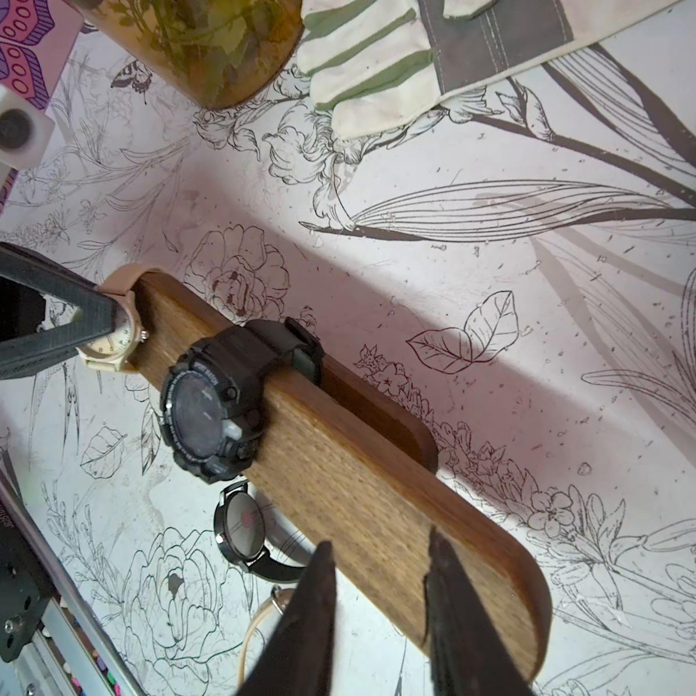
Measured horizontally, which is nearer the left border of the photo: the beige watch at 106,354 or the black watch at 214,424? the beige watch
Horizontally speaking, is the beige watch at 106,354 between the black watch at 214,424 and the right edge of the image? no
